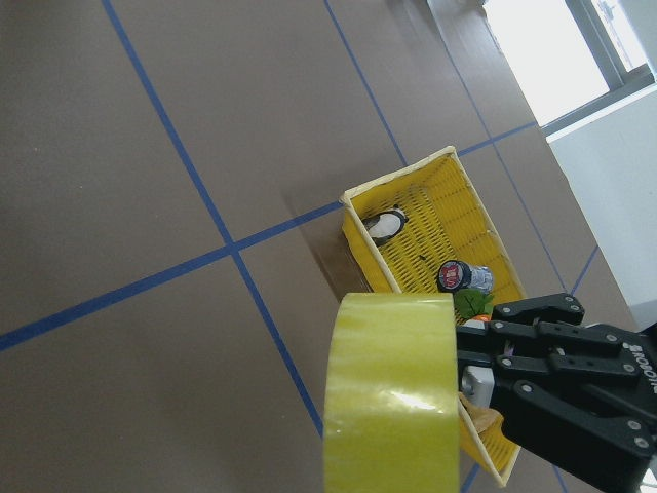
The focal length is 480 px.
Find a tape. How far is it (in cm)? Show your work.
Position in the image: (391, 408)
Endpoints: (326, 393), (457, 393)
Size in pixels = 457 − 326 = 131 px
Actual size ≈ 5.1 cm
Depth = focal length × actual size / size in pixels = 480 × 5.1 / 131 = 18.7 cm
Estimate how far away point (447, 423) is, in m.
0.18
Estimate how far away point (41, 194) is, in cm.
37.6
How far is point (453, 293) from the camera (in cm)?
69.5
